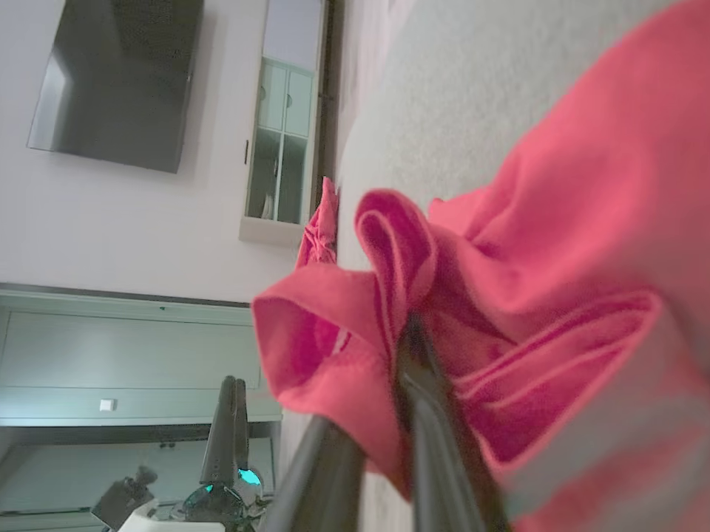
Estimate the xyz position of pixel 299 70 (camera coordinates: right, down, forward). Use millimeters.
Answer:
(-328, -1181, 2322)

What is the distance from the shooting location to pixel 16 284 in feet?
6.270

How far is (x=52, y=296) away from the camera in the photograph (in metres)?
1.959

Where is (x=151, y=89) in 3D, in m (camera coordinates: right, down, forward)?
(-1.182, -1.033, 2.281)

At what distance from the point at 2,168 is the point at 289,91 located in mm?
1559

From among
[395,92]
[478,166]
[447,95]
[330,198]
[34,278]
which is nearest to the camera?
[478,166]

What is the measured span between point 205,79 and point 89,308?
63.28 inches

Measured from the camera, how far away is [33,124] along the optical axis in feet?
6.701

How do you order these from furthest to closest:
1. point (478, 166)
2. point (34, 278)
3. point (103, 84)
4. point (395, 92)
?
point (103, 84)
point (34, 278)
point (395, 92)
point (478, 166)

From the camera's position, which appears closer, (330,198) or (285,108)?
(330,198)

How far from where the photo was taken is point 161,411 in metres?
2.362

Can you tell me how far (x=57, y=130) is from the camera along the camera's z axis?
2071 mm

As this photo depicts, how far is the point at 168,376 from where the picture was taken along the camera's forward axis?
242.2 centimetres

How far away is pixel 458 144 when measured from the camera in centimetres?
22.4

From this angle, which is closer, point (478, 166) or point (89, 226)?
point (478, 166)

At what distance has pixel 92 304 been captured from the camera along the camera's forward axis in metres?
2.293

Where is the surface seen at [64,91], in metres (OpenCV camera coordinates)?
(-1.578, -0.947, 2.123)

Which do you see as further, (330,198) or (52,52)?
(52,52)

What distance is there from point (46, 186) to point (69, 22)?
98.3 centimetres

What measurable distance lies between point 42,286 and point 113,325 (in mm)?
518

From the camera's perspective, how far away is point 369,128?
1.436 feet

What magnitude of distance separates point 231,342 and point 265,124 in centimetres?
145.5

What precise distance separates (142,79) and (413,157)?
8.415 feet
